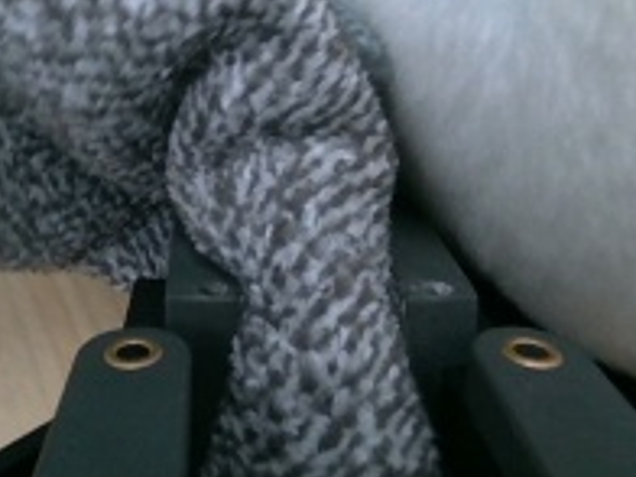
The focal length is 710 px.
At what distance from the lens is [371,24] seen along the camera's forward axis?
0.081 meters

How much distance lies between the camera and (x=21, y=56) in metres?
0.072

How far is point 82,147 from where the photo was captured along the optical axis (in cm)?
7.9

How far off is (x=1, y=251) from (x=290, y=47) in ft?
0.149

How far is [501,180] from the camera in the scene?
0.081m

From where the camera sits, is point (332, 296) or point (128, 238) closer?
point (332, 296)

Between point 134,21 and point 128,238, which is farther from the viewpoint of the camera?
point 128,238

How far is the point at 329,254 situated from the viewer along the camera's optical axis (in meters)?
0.074

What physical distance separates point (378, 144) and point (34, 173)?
42 mm

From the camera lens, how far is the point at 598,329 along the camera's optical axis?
0.086 meters

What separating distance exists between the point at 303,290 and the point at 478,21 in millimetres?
33

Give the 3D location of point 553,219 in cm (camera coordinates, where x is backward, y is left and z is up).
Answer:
(-8.0, -2.5, 0.2)

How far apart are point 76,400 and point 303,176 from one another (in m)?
0.032

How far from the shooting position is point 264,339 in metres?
0.071

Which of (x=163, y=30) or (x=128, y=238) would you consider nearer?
(x=163, y=30)

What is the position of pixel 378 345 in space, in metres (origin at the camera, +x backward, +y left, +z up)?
(-0.072, -0.006, -0.011)

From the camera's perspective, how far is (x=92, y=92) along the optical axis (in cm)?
7.3

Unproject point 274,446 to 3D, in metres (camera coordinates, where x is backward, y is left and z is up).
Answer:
(-0.069, 0.004, -0.020)

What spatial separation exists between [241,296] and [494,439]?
2.8cm

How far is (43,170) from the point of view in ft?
0.275
